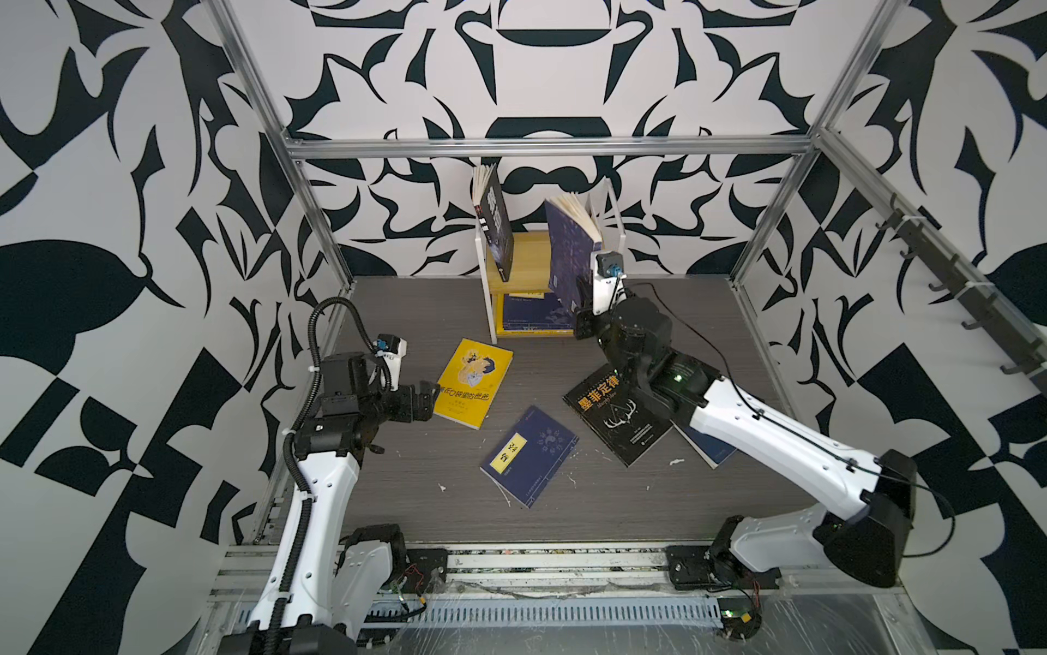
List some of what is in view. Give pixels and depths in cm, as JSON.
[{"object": "small electronics board", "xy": [741, 619], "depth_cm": 71.4}, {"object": "aluminium frame", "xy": [301, 149], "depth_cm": 95.1}, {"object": "white cable duct", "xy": [665, 612], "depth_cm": 71.6}, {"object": "black hook rail", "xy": [921, 244], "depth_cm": 66.4}]
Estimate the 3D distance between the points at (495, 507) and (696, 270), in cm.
90.1
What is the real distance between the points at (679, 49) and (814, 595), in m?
1.047
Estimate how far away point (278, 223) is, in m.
0.959
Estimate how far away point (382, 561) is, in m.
0.625
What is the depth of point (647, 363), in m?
0.517
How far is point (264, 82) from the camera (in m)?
0.864
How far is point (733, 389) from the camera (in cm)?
50.6
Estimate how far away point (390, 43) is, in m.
0.808
